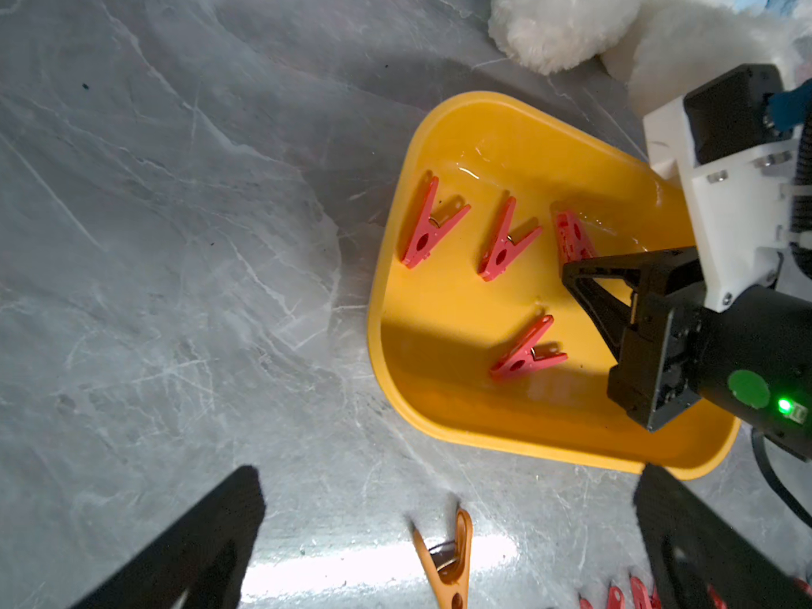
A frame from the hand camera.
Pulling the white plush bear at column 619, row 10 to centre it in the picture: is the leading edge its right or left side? left
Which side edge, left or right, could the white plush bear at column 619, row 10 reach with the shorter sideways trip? right
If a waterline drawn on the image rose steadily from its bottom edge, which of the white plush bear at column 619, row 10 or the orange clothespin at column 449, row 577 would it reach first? the orange clothespin
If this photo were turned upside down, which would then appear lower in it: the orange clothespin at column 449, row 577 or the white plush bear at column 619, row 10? the white plush bear
